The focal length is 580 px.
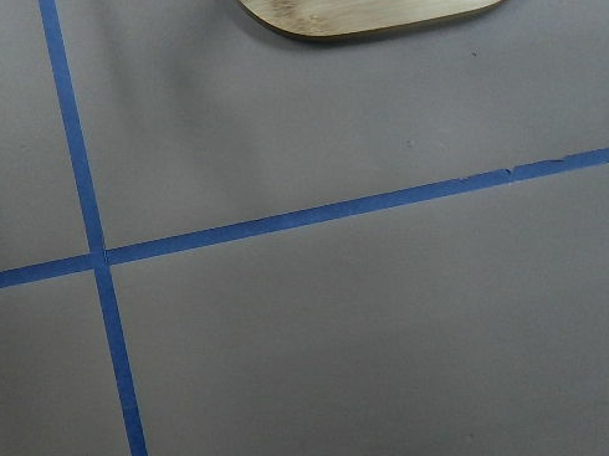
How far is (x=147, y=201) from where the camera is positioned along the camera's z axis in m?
0.356

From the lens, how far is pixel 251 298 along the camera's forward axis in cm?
36.4

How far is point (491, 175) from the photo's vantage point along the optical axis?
380mm

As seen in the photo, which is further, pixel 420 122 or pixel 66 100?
pixel 420 122

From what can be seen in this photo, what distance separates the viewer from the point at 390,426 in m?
0.375

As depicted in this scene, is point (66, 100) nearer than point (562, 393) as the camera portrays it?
Yes

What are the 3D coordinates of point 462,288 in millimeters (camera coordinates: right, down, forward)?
(101, 39, 379)

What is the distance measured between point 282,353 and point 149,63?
20.0cm

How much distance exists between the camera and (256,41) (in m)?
0.362

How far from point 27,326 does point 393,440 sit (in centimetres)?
24.0

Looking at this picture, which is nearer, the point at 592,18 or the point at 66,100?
the point at 66,100

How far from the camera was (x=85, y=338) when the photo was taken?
0.353 meters

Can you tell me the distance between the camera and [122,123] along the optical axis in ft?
1.160

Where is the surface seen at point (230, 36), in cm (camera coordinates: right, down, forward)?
(-4.7, -12.1, 36.0)

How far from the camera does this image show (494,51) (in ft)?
1.245

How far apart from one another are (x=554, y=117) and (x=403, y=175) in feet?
0.353

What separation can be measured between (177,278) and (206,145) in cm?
8.6

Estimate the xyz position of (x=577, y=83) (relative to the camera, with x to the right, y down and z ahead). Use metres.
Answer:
(0.178, -0.095, 0.386)

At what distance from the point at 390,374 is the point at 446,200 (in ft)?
0.383

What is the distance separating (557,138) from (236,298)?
0.762 ft

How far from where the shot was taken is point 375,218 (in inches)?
14.66
